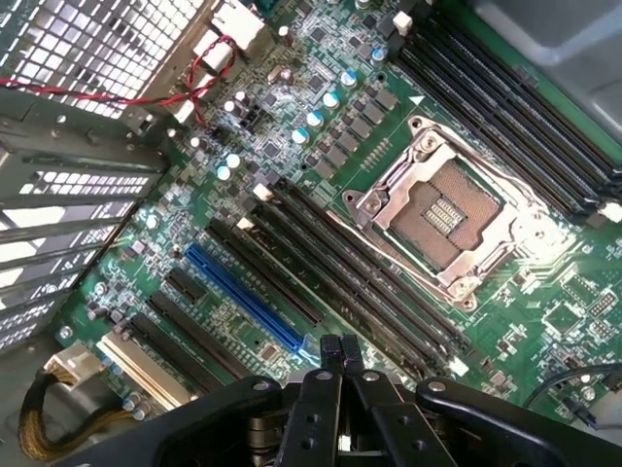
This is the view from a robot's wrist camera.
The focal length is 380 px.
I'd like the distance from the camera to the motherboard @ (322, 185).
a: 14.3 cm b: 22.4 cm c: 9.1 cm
b
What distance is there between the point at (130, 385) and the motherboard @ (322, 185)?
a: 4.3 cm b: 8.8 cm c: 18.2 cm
c
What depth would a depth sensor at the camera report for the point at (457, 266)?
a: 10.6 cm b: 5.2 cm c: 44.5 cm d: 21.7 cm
d
